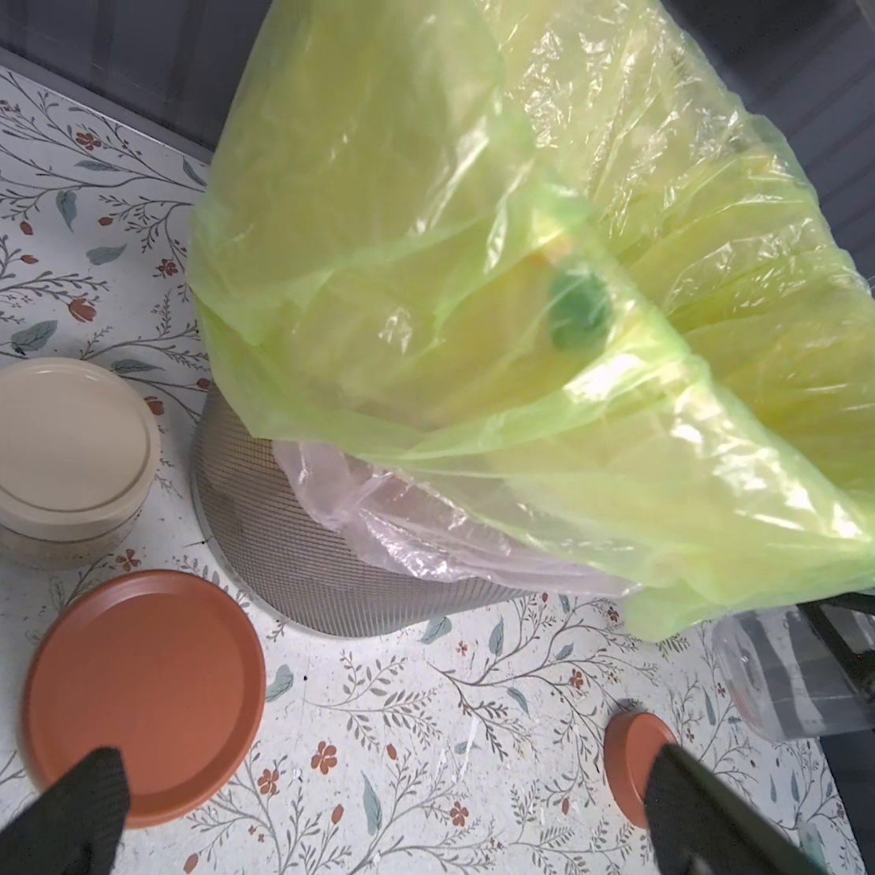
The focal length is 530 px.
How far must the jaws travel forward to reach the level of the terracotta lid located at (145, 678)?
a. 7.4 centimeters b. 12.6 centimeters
a
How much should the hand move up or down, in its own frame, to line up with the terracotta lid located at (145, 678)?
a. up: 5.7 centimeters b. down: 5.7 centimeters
b
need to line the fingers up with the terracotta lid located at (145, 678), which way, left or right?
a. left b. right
a
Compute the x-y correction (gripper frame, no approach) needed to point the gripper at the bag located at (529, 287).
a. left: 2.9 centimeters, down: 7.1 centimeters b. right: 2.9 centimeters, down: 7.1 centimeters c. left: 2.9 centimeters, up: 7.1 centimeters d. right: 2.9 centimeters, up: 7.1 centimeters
d
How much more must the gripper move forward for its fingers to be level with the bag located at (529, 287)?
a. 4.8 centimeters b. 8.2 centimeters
a
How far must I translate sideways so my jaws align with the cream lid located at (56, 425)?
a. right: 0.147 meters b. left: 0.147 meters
b
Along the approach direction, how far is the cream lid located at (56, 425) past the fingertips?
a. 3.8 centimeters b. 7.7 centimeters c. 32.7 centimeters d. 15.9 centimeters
d
